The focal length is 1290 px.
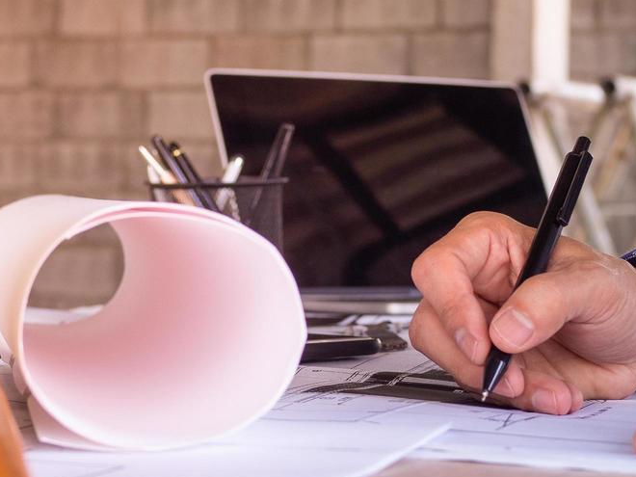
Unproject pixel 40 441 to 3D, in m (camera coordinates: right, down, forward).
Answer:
(-0.12, 0.09, 0.56)

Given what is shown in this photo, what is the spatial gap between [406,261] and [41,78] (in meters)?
5.33

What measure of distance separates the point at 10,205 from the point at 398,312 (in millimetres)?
832

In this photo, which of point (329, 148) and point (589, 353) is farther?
point (329, 148)

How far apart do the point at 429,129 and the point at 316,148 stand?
0.16m

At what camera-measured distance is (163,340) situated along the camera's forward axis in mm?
711

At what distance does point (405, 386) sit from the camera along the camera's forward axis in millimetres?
822

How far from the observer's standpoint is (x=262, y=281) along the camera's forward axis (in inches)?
24.9

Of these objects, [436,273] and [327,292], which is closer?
[436,273]

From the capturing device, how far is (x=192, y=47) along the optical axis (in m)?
6.36

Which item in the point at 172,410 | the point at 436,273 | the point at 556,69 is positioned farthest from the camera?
the point at 556,69

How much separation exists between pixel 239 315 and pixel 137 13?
596cm

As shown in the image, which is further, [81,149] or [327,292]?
[81,149]

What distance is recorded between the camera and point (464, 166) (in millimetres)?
1628

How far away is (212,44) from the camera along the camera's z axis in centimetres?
636

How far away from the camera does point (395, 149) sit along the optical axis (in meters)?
1.59

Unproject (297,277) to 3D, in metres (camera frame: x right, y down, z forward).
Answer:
(-0.02, 0.04, 1.51)

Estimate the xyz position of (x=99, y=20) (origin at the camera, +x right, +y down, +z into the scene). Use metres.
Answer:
(-1.11, -1.11, 6.52)

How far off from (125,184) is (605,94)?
2.89 metres

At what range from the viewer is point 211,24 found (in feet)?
20.8

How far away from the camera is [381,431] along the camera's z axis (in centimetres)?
64

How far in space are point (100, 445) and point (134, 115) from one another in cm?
602

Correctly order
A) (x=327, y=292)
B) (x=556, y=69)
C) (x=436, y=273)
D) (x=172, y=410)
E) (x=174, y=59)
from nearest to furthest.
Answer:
1. (x=172, y=410)
2. (x=436, y=273)
3. (x=327, y=292)
4. (x=556, y=69)
5. (x=174, y=59)
